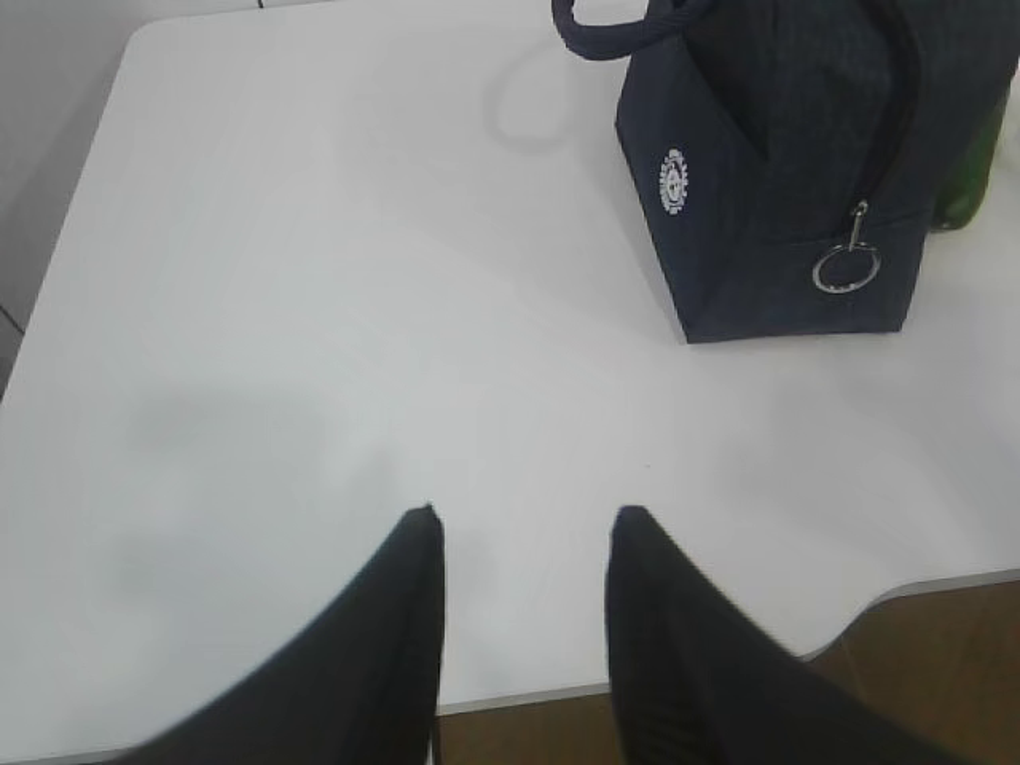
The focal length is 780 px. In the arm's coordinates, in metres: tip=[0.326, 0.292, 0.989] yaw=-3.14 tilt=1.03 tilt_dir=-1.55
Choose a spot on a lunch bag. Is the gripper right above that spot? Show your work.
Lunch bag: at (781, 177)
Going straight down, the gripper lands: below the image
Offset right in the image ≈ 0.114 m
Offset up in the image ≈ 0.237 m
Image right, in the arm's axes = (cos(yaw), sin(yaw)) = (cos(-3.14), sin(-3.14)) = (-1.000, -0.002)
Image up, in the arm's axes = (-sin(yaw), cos(yaw)) = (0.002, -1.000)
Move = offset right × image right + offset up × image up = 0.114 × (-1.000, -0.002) + 0.237 × (0.002, -1.000) = (-0.114, -0.237) m
New position = tip + move = (0.326, 0.292) + (-0.114, -0.237) = (0.212, 0.055) m
Length of the move = √((-0.114)² + (-0.237)²) = 0.263 m
Lined up (within 0.02 m)? 0.263 ≥ 0.02, so no
